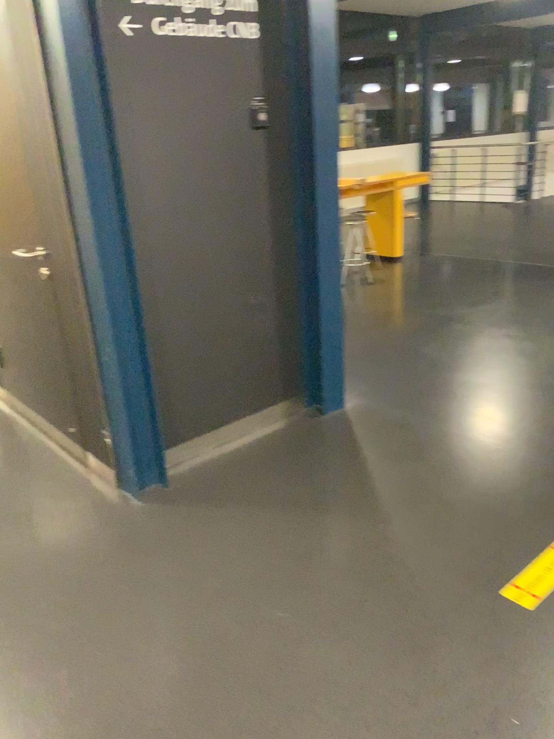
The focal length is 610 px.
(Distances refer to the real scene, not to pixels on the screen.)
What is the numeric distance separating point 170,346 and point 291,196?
93cm

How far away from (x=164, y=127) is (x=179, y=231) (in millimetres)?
407

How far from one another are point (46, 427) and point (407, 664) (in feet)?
7.78

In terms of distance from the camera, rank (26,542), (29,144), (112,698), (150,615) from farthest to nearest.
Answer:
1. (29,144)
2. (26,542)
3. (150,615)
4. (112,698)

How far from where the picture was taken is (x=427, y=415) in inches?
125

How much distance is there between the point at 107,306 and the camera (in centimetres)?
239

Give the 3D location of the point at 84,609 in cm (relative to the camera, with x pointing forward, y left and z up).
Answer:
(202, 63, -81)

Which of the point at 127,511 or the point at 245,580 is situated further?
the point at 127,511

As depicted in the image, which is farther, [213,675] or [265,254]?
[265,254]

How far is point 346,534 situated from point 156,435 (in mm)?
896

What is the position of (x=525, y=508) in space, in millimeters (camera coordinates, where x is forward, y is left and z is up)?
(2385, -969, -569)

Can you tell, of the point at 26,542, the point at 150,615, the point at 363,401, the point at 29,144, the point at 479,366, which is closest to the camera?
the point at 150,615

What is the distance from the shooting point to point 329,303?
10.0 ft

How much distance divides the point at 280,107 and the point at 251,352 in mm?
1133

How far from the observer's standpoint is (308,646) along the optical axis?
181cm

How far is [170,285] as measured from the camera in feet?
8.54

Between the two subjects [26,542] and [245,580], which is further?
[26,542]

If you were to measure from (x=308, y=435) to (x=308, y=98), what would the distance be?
62.9 inches

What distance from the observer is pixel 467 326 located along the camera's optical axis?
177 inches

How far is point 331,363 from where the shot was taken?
3.17 meters

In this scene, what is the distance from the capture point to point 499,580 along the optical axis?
201 centimetres

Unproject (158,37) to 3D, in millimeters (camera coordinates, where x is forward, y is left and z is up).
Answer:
(2295, 438, 1210)

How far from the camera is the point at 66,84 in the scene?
2111mm
